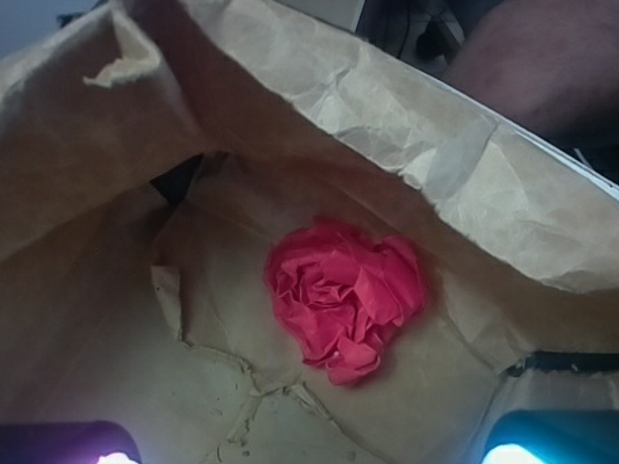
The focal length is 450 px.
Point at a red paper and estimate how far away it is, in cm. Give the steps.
Position in the image: (346, 323)
Opposite edges: (287, 330), (412, 250)
Span in pixels = √((412 − 287)² + (330 − 250)²) = 148 px
True span ≈ 5.9 cm
Depth = focal length × true span / span in pixels = 450 × 5.9 / 148 = 17.9 cm
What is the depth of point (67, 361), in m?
0.180
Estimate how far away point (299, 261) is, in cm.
16.6
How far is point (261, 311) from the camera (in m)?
0.192
